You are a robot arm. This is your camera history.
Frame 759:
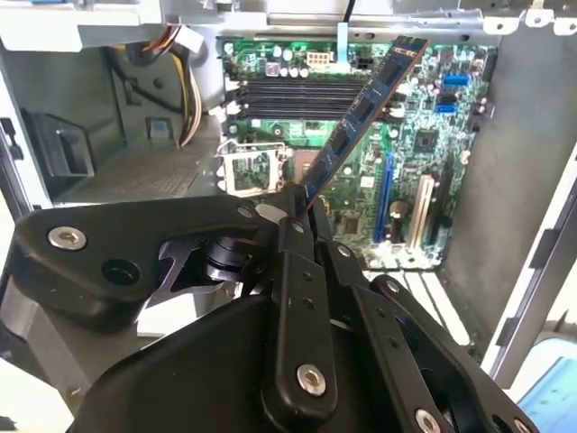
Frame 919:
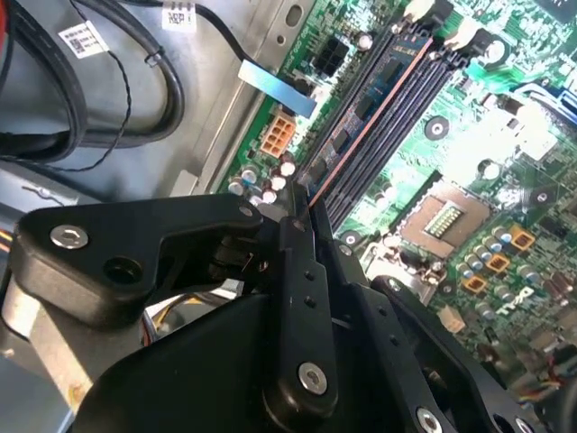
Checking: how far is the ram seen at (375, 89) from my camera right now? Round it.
0.16 meters
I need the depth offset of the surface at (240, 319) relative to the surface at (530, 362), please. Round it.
-0.16 meters
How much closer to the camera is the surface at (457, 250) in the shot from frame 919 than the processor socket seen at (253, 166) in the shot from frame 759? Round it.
0.16 meters
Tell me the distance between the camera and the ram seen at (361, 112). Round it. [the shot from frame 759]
0.14 meters
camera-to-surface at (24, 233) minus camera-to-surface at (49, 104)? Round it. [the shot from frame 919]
-0.12 meters
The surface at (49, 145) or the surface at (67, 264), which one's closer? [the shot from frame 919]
the surface at (67, 264)
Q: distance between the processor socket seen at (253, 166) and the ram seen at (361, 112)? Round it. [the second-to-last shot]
0.23 meters
